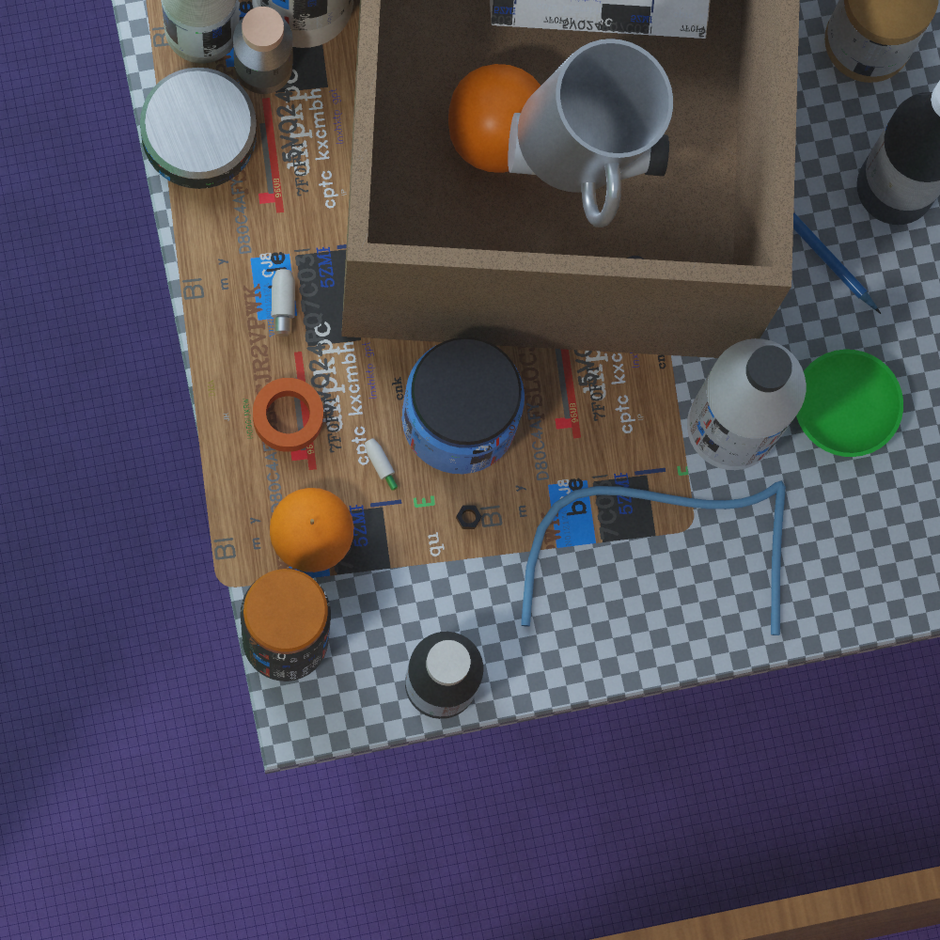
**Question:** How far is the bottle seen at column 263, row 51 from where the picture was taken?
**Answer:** Its depth is about 2.40 metres.

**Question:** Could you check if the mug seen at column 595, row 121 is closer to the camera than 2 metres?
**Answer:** No.

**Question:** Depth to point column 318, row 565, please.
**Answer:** Looks like 2.38 metres.

